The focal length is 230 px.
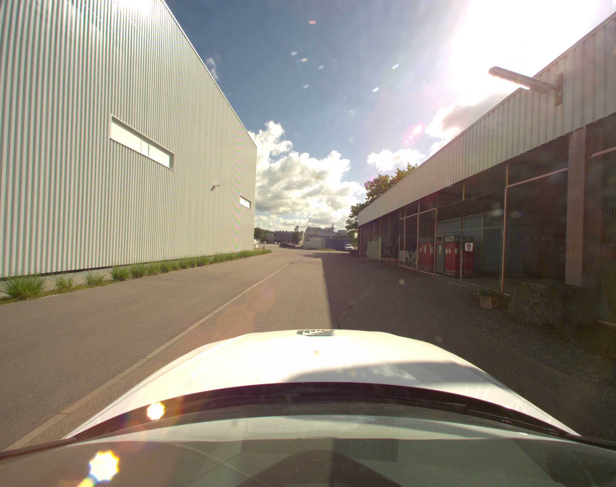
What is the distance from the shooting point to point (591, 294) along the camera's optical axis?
4585 mm

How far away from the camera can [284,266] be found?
16111mm

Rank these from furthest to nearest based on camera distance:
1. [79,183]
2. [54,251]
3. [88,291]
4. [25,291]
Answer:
[79,183]
[54,251]
[88,291]
[25,291]

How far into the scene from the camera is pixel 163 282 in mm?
8172

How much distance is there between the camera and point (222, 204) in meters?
21.3

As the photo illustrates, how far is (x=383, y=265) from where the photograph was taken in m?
16.2

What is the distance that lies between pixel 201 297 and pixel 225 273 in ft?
15.3

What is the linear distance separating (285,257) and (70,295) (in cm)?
1885

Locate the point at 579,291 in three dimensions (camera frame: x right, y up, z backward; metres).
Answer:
(5.05, -0.92, -4.35)

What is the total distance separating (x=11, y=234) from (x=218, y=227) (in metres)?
13.9

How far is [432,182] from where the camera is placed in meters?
10.7

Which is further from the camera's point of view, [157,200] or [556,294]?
[157,200]

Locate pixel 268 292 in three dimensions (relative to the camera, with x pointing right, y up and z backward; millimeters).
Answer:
(-1347, -1548, -7161)

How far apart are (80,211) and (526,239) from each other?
60.2ft

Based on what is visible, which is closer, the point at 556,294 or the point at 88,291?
the point at 556,294

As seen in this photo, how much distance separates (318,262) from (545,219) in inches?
794

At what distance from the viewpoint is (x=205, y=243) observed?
60.3 ft

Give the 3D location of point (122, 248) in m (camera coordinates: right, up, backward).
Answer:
(-8.78, -0.28, -10.64)

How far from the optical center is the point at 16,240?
6.90 m

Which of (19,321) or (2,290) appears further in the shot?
(2,290)

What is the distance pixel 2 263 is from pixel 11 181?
2366 mm

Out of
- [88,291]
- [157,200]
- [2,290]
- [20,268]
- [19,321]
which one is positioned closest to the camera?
[19,321]

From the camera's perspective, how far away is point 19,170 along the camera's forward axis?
691 cm
